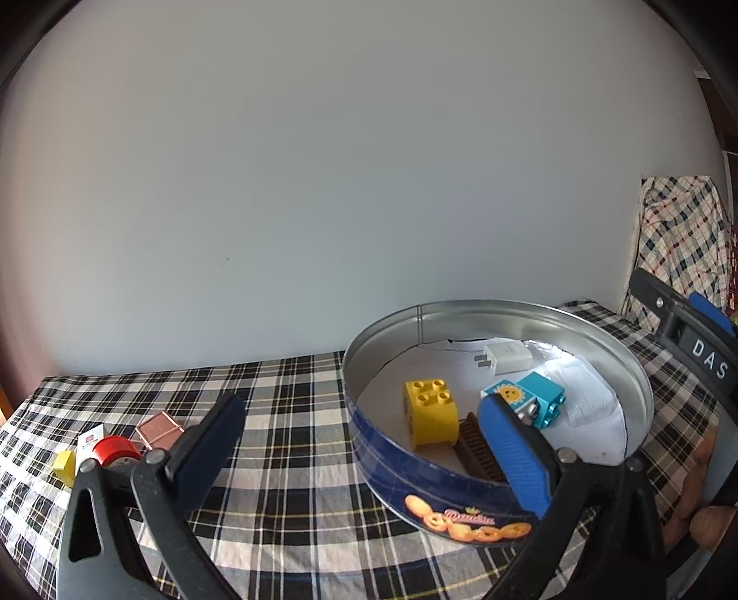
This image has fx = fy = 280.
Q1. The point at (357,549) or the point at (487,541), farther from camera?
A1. point at (357,549)

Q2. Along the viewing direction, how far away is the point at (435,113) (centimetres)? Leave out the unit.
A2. 29.2

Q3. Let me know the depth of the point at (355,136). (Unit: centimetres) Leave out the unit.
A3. 29.5

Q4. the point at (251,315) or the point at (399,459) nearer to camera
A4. point at (399,459)

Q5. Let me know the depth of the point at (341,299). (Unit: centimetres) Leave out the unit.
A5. 36.4

